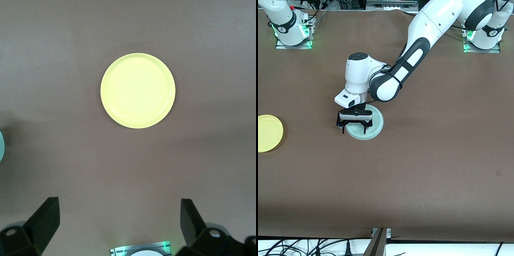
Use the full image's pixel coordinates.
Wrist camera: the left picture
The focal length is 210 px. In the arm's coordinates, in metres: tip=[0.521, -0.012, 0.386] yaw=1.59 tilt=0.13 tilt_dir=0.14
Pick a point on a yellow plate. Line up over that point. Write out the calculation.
Yellow plate: pixel (137, 90)
Spot straight below the gripper: (127, 116)
Offset right in the picture ≈ 0.025 m
Offset up in the picture ≈ 0.065 m
Picture right, in the arm's axes = (cos(yaw), sin(yaw)) = (cos(1.59), sin(1.59)) = (-0.019, 1.000)
Picture up, in the arm's axes = (-sin(yaw), cos(yaw)) = (-1.000, -0.019)
Move = offset right × picture right + offset up × picture up = 0.025 × (-0.019, 1.000) + 0.065 × (-1.000, -0.019) = (-0.065, 0.024) m
Goal = tip + move = (0.521, -0.012) + (-0.065, 0.024) = (0.456, 0.012) m
Length of the move = √((-0.065)² + 0.024²) = 0.069 m
Lined up before moving (within 0.02 m)? 0.069 ≥ 0.02, so no
